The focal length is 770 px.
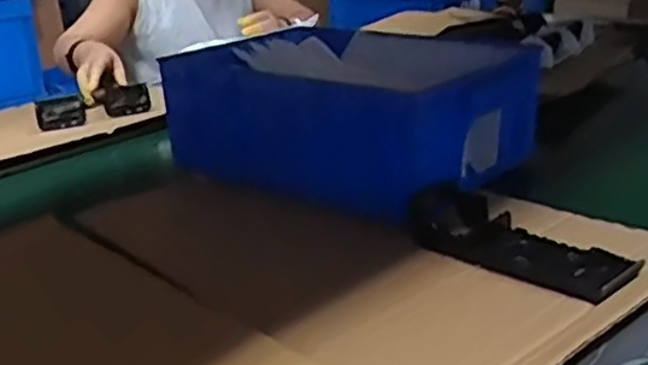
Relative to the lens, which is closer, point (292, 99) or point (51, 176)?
point (292, 99)

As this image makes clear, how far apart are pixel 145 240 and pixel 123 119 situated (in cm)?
42.2

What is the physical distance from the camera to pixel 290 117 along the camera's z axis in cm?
89.5

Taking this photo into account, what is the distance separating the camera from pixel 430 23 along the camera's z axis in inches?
63.47

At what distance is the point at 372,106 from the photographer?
2.654ft

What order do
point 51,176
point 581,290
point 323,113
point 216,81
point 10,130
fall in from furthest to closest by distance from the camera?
point 10,130 > point 51,176 > point 216,81 > point 323,113 > point 581,290

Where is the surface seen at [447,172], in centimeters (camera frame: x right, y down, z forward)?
(13.4, -1.1, 84.6)

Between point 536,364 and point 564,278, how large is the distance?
0.13 metres

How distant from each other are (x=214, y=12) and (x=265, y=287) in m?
1.28

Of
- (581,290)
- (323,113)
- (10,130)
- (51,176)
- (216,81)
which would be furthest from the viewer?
(10,130)

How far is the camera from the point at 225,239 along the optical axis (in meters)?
0.87

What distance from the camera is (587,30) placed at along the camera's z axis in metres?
1.46

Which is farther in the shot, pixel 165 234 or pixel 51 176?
pixel 51 176

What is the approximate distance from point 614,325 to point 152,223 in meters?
0.55

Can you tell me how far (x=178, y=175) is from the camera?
1.05 metres

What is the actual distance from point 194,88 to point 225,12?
3.082ft

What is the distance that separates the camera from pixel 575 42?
1.41 metres

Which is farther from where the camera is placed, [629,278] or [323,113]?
[323,113]

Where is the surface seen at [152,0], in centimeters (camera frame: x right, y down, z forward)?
(-40.2, -42.6, 180.4)

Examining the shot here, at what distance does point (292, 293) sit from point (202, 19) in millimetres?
1291

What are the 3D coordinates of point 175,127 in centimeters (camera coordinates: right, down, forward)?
(-19.6, -7.3, 101.4)

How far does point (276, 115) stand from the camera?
90.6 centimetres

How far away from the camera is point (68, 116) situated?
128.8cm
